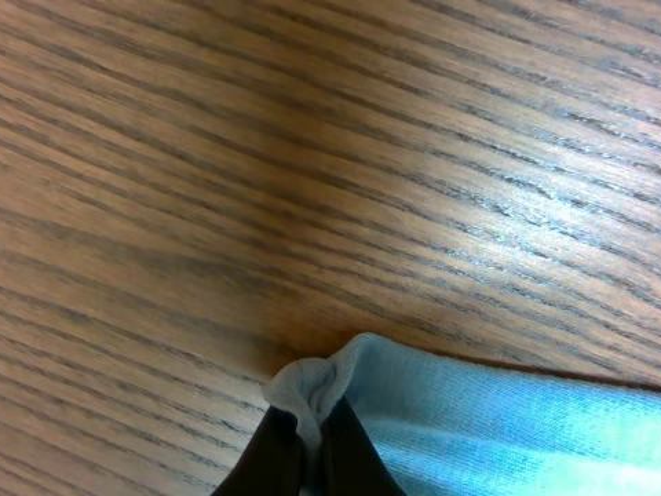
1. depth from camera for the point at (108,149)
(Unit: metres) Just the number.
0.09
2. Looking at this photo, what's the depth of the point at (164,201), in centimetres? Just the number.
9
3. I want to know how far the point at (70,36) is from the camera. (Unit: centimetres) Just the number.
9
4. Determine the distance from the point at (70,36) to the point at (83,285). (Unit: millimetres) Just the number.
54
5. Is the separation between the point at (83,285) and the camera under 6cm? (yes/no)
No
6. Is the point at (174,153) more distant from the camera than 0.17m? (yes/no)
No
